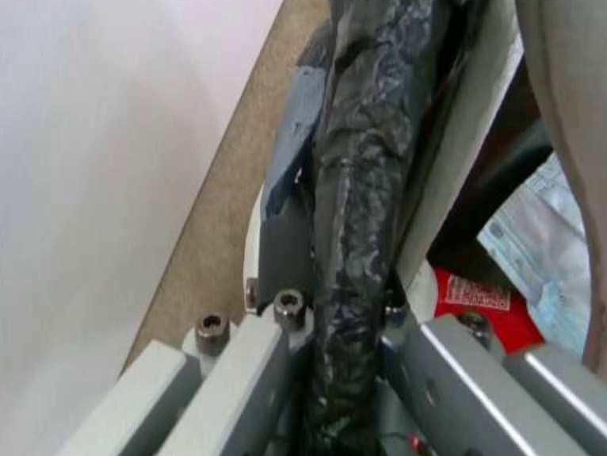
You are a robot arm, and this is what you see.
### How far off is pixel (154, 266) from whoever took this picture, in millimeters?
442 mm

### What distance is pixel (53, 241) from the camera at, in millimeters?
276 mm

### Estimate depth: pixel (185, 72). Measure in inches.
15.4 in

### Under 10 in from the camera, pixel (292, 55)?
no

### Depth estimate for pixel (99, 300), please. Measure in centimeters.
35.6 cm

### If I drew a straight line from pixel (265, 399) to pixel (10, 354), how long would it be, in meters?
0.278 m

